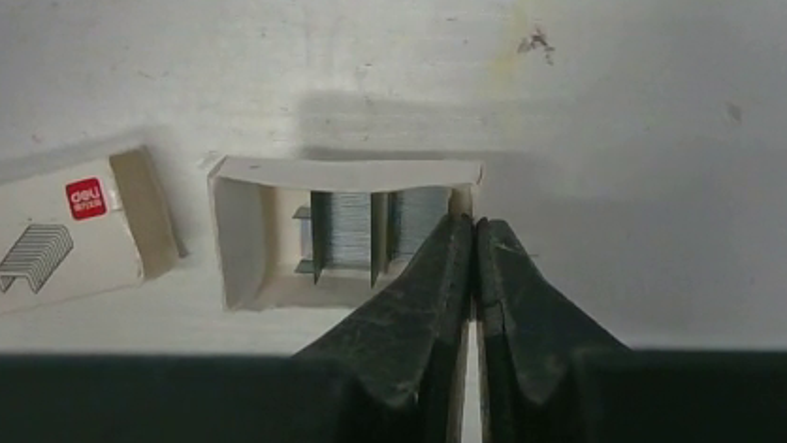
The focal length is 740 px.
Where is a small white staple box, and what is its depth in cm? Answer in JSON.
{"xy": [63, 234], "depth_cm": 16.5}
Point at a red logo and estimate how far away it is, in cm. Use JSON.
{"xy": [87, 202], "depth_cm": 16.3}
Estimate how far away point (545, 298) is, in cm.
9.9
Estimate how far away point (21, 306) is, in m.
0.170
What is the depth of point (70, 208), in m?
0.163
